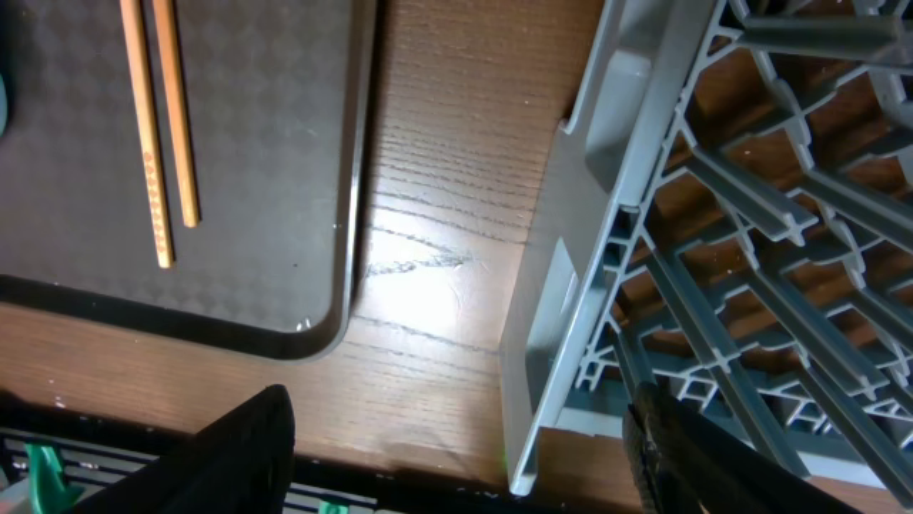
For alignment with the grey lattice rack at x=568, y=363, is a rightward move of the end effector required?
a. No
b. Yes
b
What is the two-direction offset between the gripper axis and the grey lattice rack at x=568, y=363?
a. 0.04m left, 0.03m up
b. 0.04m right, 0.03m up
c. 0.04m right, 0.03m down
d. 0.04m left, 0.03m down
c
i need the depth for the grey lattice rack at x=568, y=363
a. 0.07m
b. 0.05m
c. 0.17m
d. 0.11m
c
